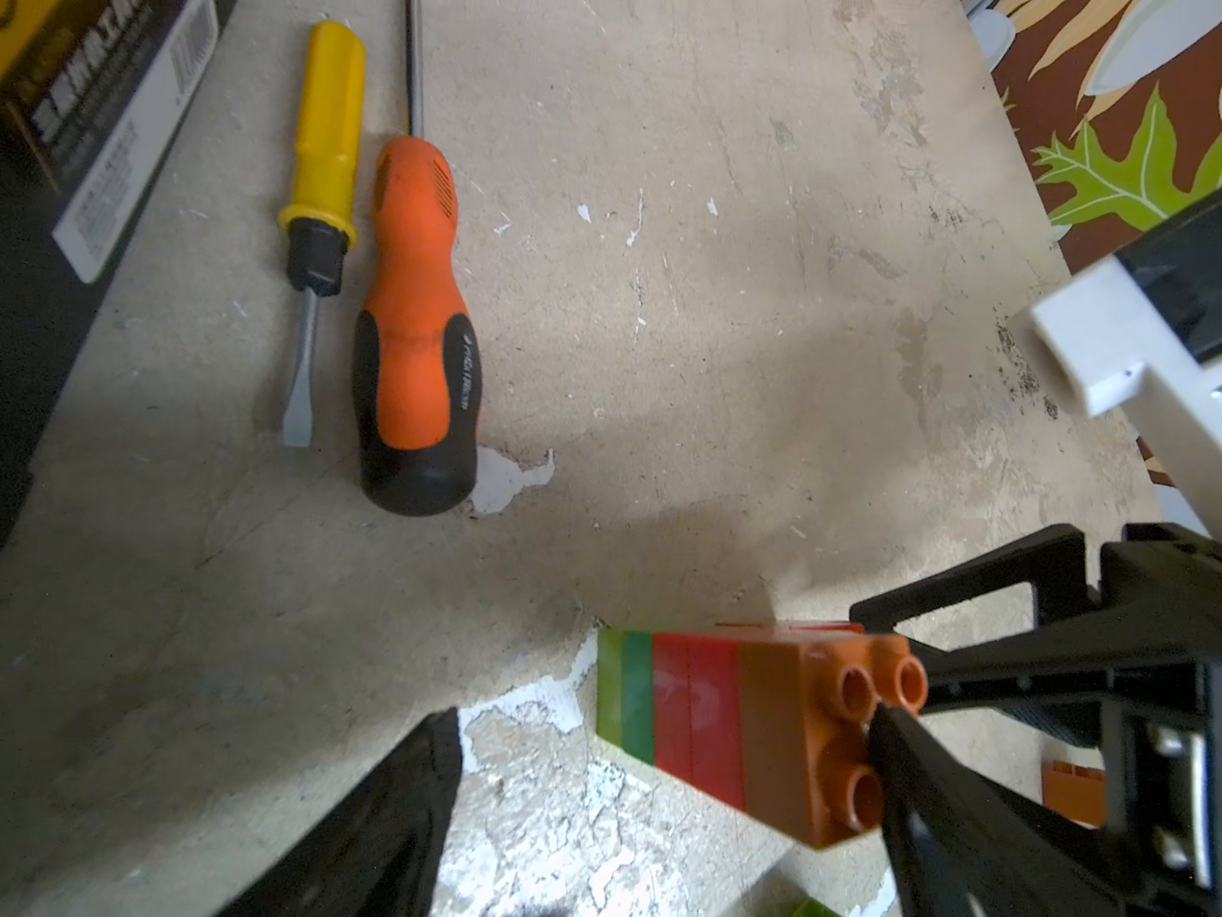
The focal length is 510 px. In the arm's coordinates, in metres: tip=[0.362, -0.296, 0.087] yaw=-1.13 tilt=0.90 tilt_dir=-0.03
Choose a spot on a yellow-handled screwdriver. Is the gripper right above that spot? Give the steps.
Yellow-handled screwdriver: at (315, 224)
Where the gripper would land: (546, 693)
Gap right in the image ≈ -0.080 m
Gap up in the image ≈ 0.119 m
Image right, in the arm's axes = (cos(yaw), sin(yaw)) = (cos(-1.13), sin(-1.13)) = (0.427, -0.904)
Image up, in the arm's axes = (-sin(yaw), cos(yaw)) = (0.904, 0.427)
Move = gap right * image right + gap up * image up = -0.080 * (0.427, -0.904) + 0.119 * (0.904, 0.427) = (0.073, 0.123) m
Target = tip + move = (0.362, -0.296) + (0.073, 0.123) = (0.435, -0.173) m
Distance to move = sqrt(0.073^2 + 0.123^2) = 0.143 m
Lined up (within 0.02 m)? 0.143 >= 0.02, so no
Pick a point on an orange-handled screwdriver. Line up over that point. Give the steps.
Orange-handled screwdriver: at (418, 361)
Where the gripper would land: (546, 693)
Gap right in the image ≈ -0.050 m
Gap up in the image ≈ 0.080 m
Image right, in the arm's axes = (cos(yaw), sin(yaw)) = (cos(-1.13), sin(-1.13)) = (0.427, -0.904)
Image up, in the arm's axes = (-sin(yaw), cos(yaw)) = (0.904, 0.427)
Move = gap right * image right + gap up * image up = -0.050 * (0.427, -0.904) + 0.080 * (0.904, 0.427) = (0.051, 0.079) m
Target = tip + move = (0.362, -0.296) + (0.051, 0.079) = (0.413, -0.217) m
Distance to move = sqrt(0.051^2 + 0.079^2) = 0.094 m
Already lined up (within 0.02 m)? 0.094 >= 0.02, so no
